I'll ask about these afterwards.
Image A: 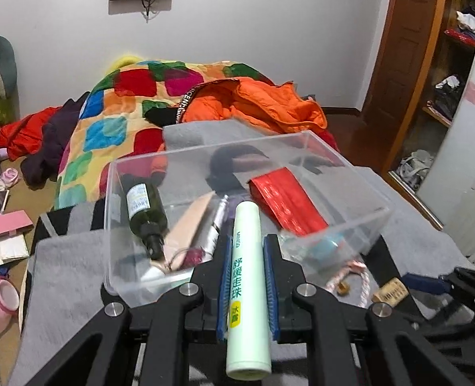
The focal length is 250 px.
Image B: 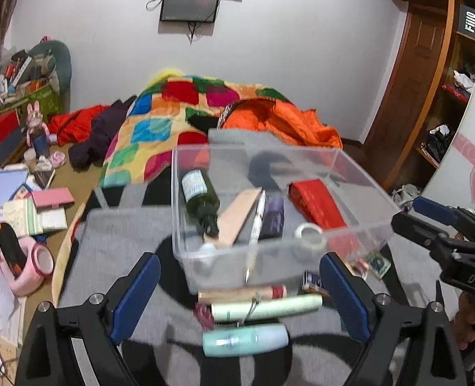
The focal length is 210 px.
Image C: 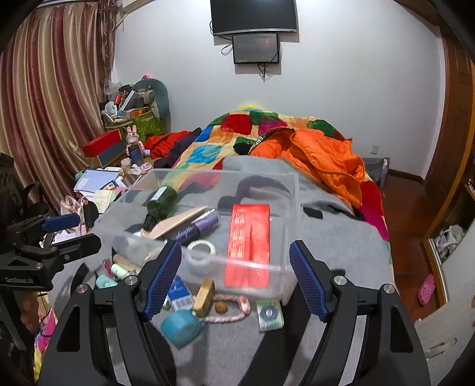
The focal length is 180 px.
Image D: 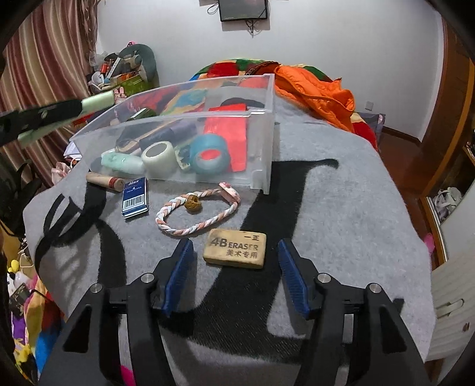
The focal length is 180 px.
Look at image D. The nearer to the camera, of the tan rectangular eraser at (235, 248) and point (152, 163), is the tan rectangular eraser at (235, 248).
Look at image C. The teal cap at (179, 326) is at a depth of thirteen centimetres.
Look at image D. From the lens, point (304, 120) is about thirty-seven centimetres away.
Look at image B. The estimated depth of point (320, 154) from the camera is thirty-one centimetres.
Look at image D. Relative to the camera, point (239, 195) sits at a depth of sixteen centimetres.
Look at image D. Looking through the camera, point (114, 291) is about six centimetres away.
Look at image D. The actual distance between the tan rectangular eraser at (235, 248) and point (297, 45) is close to one hundred seventy-eight centimetres.
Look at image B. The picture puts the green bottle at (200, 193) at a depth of twenty-four centimetres.
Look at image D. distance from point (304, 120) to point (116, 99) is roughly one hundred twenty-two centimetres
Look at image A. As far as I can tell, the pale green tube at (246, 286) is nine centimetres from the camera.
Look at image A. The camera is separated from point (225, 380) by fifteen centimetres.
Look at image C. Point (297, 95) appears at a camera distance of one hundred forty-one centimetres.
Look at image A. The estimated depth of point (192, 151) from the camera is twenty-seven centimetres.
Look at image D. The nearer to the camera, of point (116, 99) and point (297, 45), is point (116, 99).
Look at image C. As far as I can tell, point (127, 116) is one hundred forty-five centimetres from the camera.
